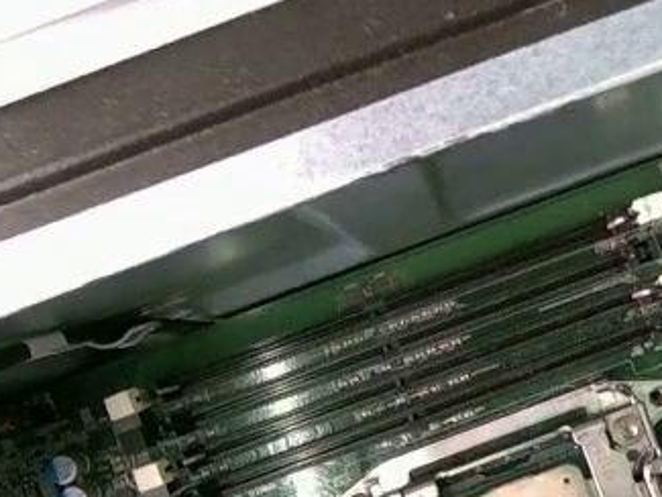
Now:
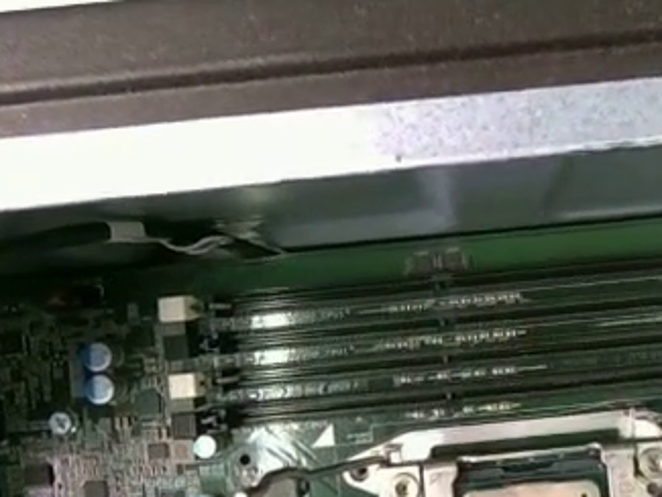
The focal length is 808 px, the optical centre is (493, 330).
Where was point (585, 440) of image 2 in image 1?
[555, 426]
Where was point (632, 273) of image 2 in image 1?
[558, 252]
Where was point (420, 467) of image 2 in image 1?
[401, 494]
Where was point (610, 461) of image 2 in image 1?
[583, 440]
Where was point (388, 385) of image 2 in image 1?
[350, 423]
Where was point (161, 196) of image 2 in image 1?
out of view
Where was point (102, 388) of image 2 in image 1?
out of view
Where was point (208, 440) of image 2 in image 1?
out of view
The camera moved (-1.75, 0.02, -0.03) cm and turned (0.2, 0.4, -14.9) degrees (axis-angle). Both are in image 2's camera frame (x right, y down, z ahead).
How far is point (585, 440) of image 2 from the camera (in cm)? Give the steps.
Same point in image 1: (555, 426)
Lens distortion: small
Corrected for the turn = (555, 426) rotated by (-0.2, -0.4, 14.9) degrees = (522, 441)
Shift in x = 522 − 585 = -63 px
Pixels from centre = 522 − 493 = 29 px
Depth = (focal length × move right − pixels from centre × move ahead) ÷ shift = (808 × (-1.75) − 29 × (-0.03)) ÷ (-63) = (-1414 − (-0.87)) ÷ (-63) = -1413.13 ÷ (-63) = 22.4 cm
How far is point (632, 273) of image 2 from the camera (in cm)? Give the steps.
Same point in image 1: (558, 252)
Lens distortion: small
Corrected for the turn = (558, 252) rotated by (-0.2, -0.4, 14.9) degrees = (570, 273)
Shift in x = 570 − 632 = -62 px
Pixels from centre = 570 − 493 = 77 px
Depth = (focal length × move right − pixels from centre × move ahead) ÷ shift = (808 × (-1.75) − 77 × (-0.03)) ÷ (-62) = (-1414 − (-2.31)) ÷ (-62) = -1411.69 ÷ (-62) = 22.8 cm
